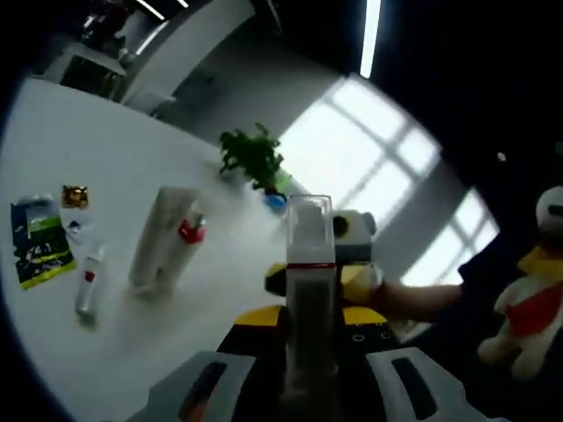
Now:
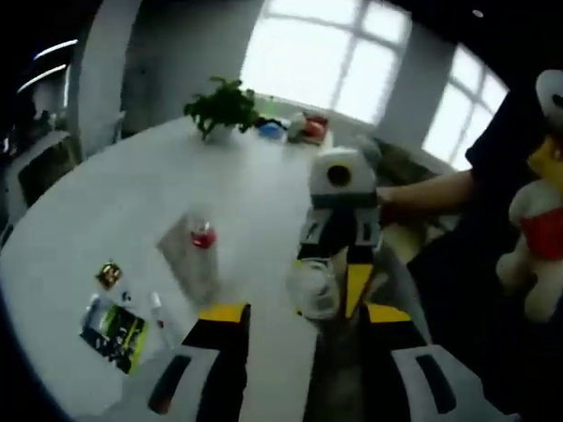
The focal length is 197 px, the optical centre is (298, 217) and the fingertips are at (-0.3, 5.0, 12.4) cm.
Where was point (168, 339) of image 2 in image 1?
[87, 295]
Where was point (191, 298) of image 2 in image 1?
[135, 284]
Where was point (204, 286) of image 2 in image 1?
[156, 282]
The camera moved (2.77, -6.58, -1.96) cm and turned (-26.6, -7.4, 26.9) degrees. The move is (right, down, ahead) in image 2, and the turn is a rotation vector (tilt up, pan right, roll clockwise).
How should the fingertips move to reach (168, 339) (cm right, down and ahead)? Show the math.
Match in image 1: (87, 295)
Lens distortion: too large to triangulate
Depth by eye: about 21.4 cm
Right of the camera: about -20.5 cm
Down from the camera: about 19.3 cm
From the fingertips = (right, down, depth) - fingertips = (-20.5, 19.3, 21.4) - (-0.3, 5.0, 12.4) = (-20.2, 14.3, 9.0) cm
Would the fingertips close on that exact spot? no
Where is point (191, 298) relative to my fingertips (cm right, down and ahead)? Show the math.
Match in image 1: (135, 284)
Lens distortion: too large to triangulate
Depth by eye: about 26.8 cm
Right of the camera: about -17.5 cm
Down from the camera: about 13.4 cm
From the fingertips = (right, down, depth) - fingertips = (-17.5, 13.4, 26.8) - (-0.3, 5.0, 12.4) = (-17.2, 8.4, 14.4) cm
Would the fingertips close on that exact spot? no
